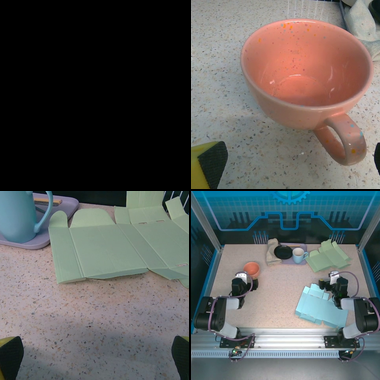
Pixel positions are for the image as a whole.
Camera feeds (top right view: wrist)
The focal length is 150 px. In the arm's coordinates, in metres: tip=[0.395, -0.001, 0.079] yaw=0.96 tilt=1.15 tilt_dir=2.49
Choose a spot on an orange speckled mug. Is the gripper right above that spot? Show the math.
Orange speckled mug: at (306, 75)
Spot straight below the gripper: (293, 174)
Error right in the image ≈ 0.011 m
Error up in the image ≈ 0.111 m
Image right, in the arm's axes = (cos(yaw), sin(yaw)) = (cos(0.96), sin(0.96)) = (0.574, 0.819)
Image up, in the arm's axes = (-sin(yaw), cos(yaw)) = (-0.819, 0.574)
Move = error right × image right + error up × image up = 0.011 × (0.574, 0.819) + 0.111 × (-0.819, 0.574) = (-0.085, 0.073) m
New position = tip + move = (0.395, -0.001) + (-0.085, 0.073) = (0.310, 0.072) m
Length of the move = √((-0.085)² + 0.073²) = 0.112 m
Lined up (within 0.02 m)? 0.112 ≥ 0.02, so no
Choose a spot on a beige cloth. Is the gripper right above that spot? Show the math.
Beige cloth: at (369, 28)
Spot straight below the gripper: (293, 174)
Error right in the image ≈ 0.118 m
Error up in the image ≈ 0.220 m
Image right, in the arm's axes = (cos(yaw), sin(yaw)) = (cos(0.96), sin(0.96)) = (0.574, 0.819)
Image up, in the arm's axes = (-sin(yaw), cos(yaw)) = (-0.819, 0.574)
Move = error right × image right + error up × image up = 0.118 × (0.574, 0.819) + 0.220 × (-0.819, 0.574) = (-0.112, 0.223) m
New position = tip + move = (0.395, -0.001) + (-0.112, 0.223) = (0.283, 0.222) m
Length of the move = √((-0.112)² + 0.223²) = 0.250 m
Lined up (within 0.02 m)? 0.250 ≥ 0.02, so no
